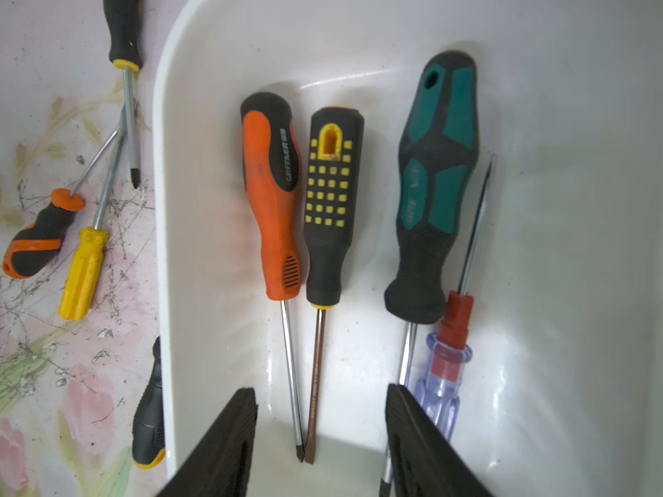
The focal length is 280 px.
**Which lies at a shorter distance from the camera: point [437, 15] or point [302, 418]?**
point [437, 15]

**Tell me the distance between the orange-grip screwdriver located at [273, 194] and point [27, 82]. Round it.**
25 centimetres

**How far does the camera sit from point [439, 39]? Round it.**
13 centimetres

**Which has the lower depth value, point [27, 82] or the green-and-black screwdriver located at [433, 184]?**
the green-and-black screwdriver located at [433, 184]

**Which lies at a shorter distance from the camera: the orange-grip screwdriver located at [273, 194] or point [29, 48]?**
the orange-grip screwdriver located at [273, 194]

